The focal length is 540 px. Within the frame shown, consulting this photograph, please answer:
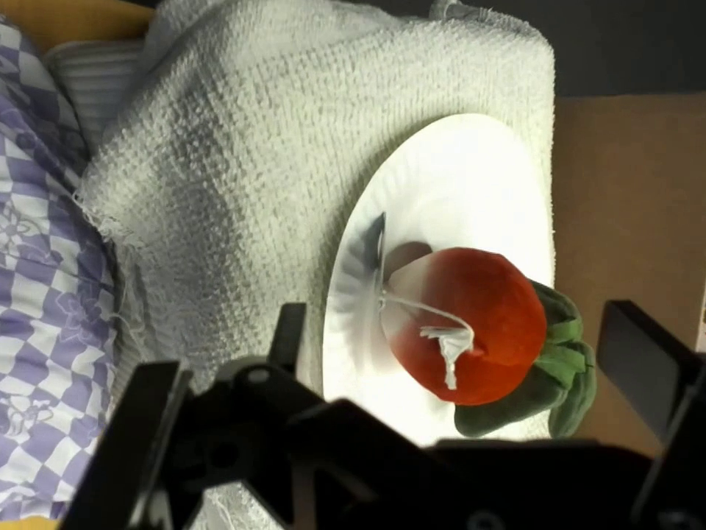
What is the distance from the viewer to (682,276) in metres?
0.36

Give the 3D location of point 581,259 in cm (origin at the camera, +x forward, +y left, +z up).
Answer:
(40.4, -17.2, 0.4)

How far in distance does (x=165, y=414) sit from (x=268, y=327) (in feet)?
0.40

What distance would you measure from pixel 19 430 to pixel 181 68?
155 millimetres

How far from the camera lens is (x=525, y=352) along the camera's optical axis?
230 mm

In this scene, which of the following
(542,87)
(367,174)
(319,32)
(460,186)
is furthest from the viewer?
(542,87)

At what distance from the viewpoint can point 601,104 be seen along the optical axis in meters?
0.37

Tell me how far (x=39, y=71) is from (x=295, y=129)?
0.13 m

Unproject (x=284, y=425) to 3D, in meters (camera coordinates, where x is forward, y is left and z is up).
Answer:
(0.095, 0.012, -0.028)

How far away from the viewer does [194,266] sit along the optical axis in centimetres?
21.2

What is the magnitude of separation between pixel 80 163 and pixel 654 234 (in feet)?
1.15

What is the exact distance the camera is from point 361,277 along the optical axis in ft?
0.84

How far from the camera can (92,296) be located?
237 millimetres

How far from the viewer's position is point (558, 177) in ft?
1.32

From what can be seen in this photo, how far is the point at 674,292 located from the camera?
364mm

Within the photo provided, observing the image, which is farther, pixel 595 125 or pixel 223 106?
pixel 595 125

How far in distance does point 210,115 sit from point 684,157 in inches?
11.89

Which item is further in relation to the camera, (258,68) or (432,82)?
(432,82)

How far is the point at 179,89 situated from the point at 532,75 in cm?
23.5

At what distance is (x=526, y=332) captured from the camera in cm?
23.0

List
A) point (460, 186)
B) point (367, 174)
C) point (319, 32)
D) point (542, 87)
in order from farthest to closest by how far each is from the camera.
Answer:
point (542, 87) → point (460, 186) → point (367, 174) → point (319, 32)

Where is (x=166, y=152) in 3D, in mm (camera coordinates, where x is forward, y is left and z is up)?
(197, 67, 41)
